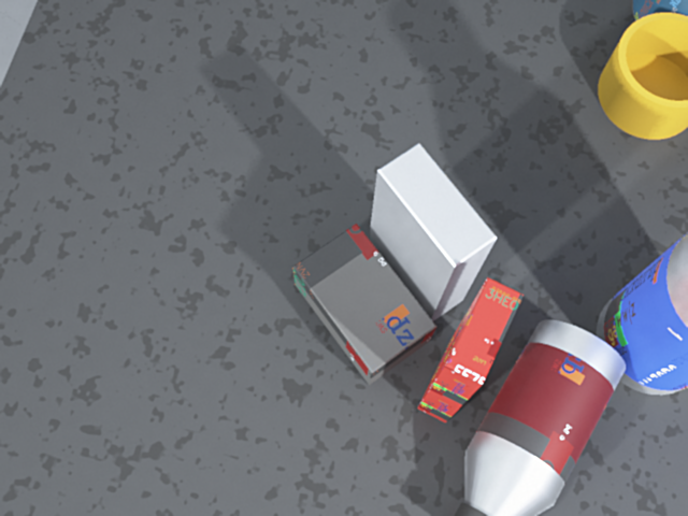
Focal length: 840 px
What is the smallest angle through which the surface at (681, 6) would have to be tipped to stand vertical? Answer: 0°
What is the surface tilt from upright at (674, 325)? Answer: 0°
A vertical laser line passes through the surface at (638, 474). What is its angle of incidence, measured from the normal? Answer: 0°
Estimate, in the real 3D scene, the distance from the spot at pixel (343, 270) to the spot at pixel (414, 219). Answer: 7.7cm
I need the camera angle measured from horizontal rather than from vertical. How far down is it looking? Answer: 71°
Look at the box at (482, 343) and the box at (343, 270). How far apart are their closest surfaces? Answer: 1.1cm
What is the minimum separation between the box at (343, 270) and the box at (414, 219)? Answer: 0.6cm
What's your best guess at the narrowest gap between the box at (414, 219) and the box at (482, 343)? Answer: 1.5cm
